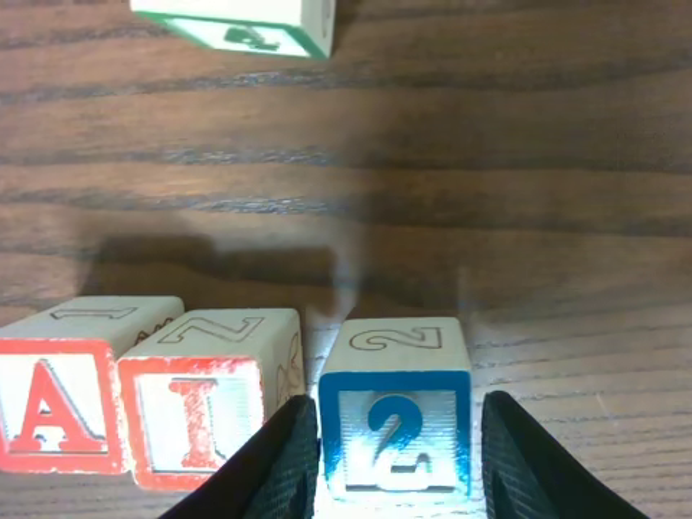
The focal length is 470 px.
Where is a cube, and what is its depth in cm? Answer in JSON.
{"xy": [214, 372], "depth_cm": 9.1}
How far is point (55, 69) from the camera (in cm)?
11.1
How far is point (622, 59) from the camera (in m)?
0.104
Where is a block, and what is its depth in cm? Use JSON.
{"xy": [395, 376], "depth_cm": 8.6}
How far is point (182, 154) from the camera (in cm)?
11.4
